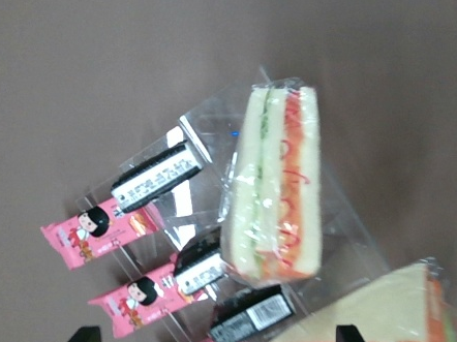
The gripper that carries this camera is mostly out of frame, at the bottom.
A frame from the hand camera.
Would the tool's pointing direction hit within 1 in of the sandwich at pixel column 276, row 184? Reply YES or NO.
NO
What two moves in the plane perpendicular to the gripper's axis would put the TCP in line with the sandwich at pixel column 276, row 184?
1.0 in to the right and 1.9 in up
